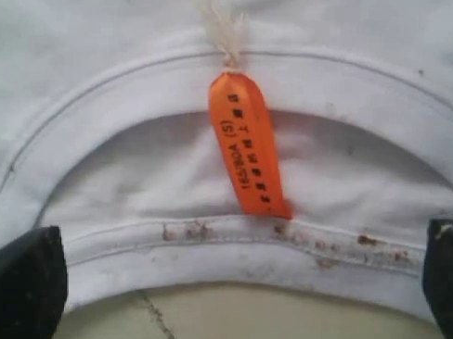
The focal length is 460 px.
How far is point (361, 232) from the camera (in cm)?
14.8
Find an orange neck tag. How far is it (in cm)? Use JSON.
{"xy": [239, 114], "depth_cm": 13.7}
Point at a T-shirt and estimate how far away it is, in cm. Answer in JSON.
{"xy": [392, 43], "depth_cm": 13.5}
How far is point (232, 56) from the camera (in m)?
0.143
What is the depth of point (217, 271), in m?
0.163
